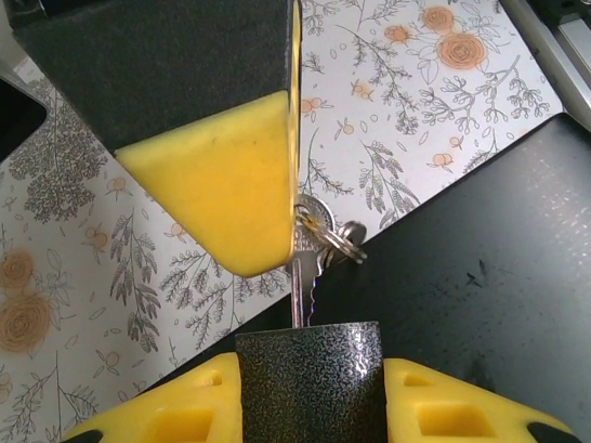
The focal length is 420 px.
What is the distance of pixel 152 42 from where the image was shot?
0.08 m

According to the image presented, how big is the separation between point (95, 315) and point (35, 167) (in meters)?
0.15

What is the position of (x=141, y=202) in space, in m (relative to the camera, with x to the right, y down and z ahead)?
(-0.119, -0.015, 0.329)

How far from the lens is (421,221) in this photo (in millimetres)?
295

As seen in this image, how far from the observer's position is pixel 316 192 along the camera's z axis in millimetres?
315

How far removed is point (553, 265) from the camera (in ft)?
0.90

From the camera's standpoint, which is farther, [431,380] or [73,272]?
[73,272]

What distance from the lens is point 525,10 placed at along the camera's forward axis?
358 mm

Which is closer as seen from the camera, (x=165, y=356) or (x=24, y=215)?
(x=165, y=356)

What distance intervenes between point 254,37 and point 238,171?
2.6cm

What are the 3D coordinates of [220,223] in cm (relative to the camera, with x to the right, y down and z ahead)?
(-1.6, 0.0, 8.9)

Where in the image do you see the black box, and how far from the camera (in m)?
(519,289), 0.270 m

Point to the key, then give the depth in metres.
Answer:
[300,273], 0.101 metres

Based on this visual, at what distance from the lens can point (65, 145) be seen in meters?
0.36

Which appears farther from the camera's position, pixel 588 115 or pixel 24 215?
pixel 24 215

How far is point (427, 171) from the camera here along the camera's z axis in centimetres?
31.0

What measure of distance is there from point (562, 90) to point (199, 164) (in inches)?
13.65

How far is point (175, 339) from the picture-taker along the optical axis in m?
0.28

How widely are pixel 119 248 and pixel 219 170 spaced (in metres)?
0.26
